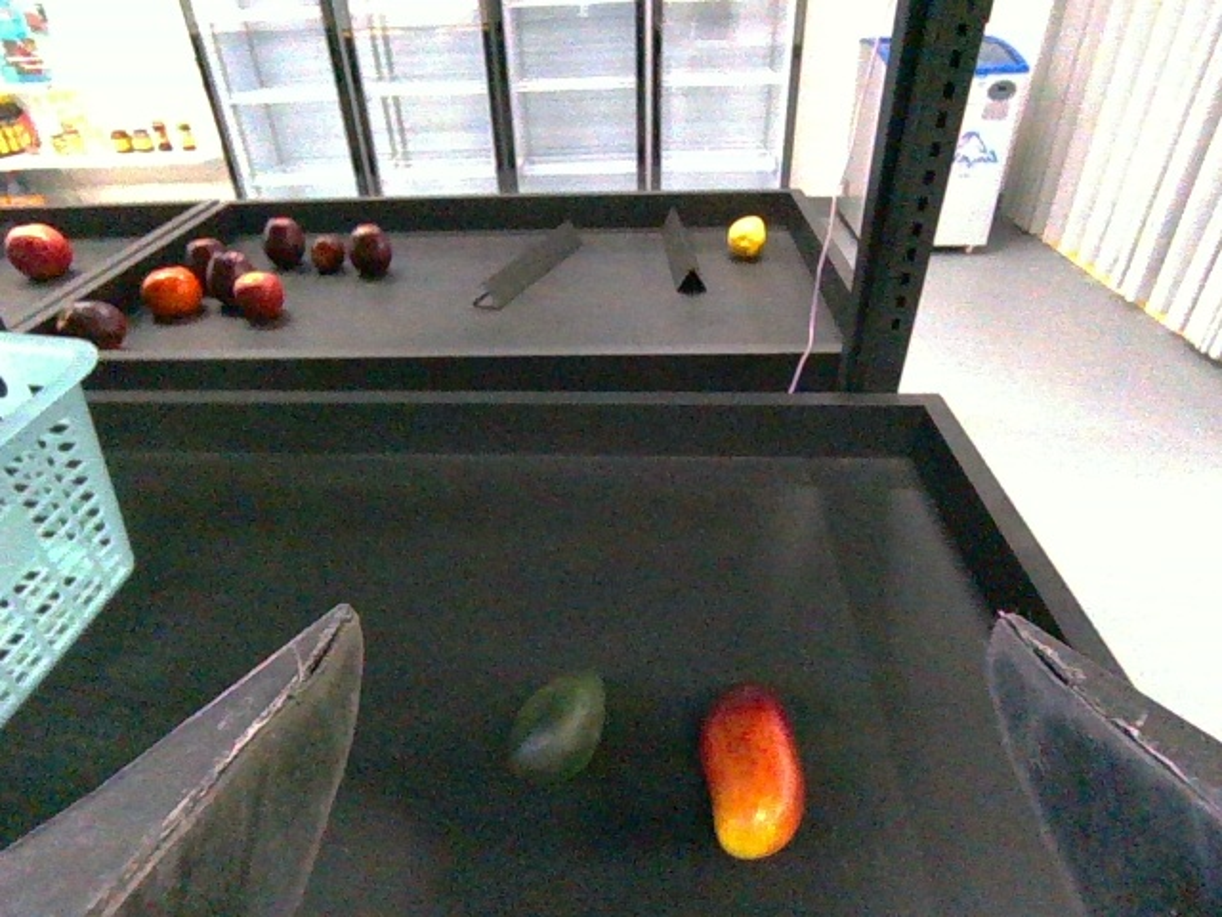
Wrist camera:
[request] Poking the red apple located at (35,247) so it moves toward the image's vertical centre line: right or left side?
1: left
2: right
[reply] 1
[request] If rows were numbered upward starting from the bottom edge, which of the red apple or the dark green fruit located at (558,726) would be in a lower-numbered row?
1: the dark green fruit
2: the red apple
[reply] 1
[request] Would you be wrong to say the basket located at (65,553) is in neither the centre nor the left of the picture?
1: no
2: yes
[reply] 2
[request] Turn the image upside down: which of the red apple or the dark green fruit located at (558,726) would now appear higher?
1: the dark green fruit
2: the red apple
[reply] 1
[request] Suppose a caption reads 'the dark green fruit located at (558,726) appears on the right side of the red apple'. Is the caption correct?
1: yes
2: no
[reply] 1
[request] Suppose another picture is butted against this photo's right edge. Is the basket located at (65,553) nearer that shared border than the opposite edge?
1: yes
2: no
[reply] 2
